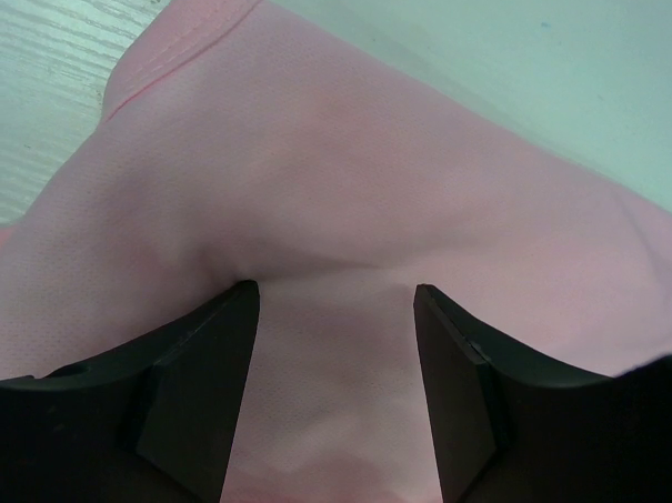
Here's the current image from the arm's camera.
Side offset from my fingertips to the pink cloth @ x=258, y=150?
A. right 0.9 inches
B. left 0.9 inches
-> B
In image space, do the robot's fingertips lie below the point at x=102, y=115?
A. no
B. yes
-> B
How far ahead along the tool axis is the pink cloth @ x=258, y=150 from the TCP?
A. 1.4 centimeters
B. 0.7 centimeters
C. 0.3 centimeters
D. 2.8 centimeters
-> D
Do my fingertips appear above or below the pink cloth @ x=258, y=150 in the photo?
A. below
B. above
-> A
